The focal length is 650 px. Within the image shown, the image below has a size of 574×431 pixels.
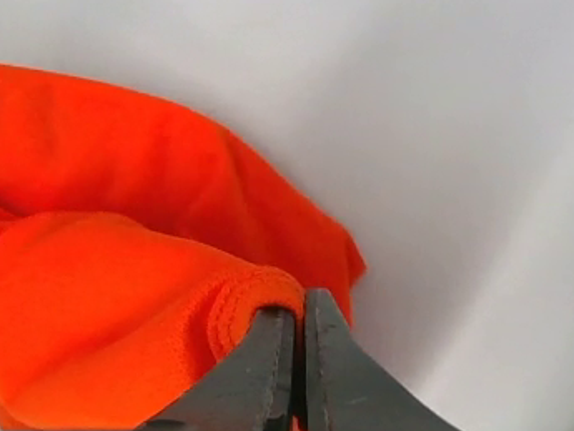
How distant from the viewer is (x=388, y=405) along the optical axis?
0.081m

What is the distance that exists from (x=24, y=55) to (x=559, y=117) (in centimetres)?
36.0

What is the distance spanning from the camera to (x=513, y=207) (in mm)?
381

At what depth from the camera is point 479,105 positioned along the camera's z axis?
40.1cm

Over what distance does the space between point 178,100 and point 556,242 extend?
0.830 feet

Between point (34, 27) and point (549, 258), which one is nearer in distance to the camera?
point (549, 258)

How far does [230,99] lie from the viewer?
432 millimetres

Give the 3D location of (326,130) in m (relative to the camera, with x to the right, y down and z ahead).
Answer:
(0.025, -0.053, 0.415)

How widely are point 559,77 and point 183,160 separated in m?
0.231

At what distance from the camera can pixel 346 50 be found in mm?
427

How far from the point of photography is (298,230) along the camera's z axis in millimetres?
375

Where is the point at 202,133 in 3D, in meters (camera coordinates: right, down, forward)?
(-0.050, -0.048, 0.392)

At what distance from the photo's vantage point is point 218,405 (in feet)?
0.267

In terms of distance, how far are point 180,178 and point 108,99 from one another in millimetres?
66

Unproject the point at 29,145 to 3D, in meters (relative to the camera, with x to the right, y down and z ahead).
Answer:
(-0.148, -0.040, 0.382)

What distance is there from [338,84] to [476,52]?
88 millimetres

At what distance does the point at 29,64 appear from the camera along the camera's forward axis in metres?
0.467

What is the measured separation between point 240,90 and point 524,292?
0.218 meters

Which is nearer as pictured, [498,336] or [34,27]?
[498,336]

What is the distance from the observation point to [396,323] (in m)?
0.375
